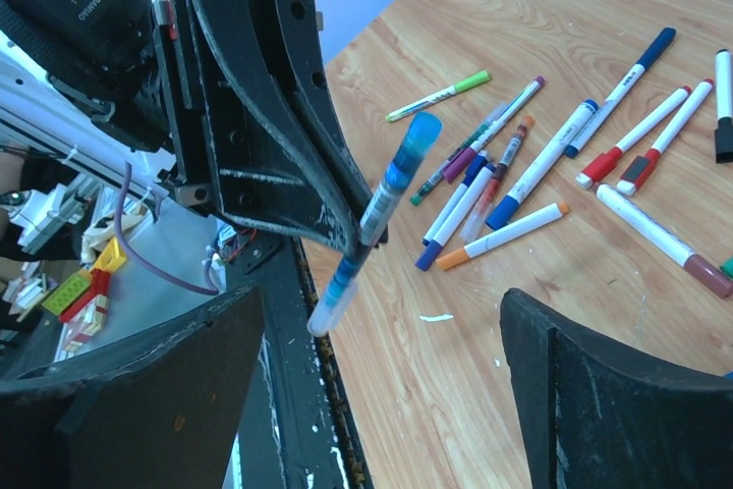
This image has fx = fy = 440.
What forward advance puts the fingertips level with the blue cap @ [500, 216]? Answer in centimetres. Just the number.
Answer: 18.1
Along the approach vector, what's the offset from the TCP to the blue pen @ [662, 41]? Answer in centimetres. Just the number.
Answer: 29.3
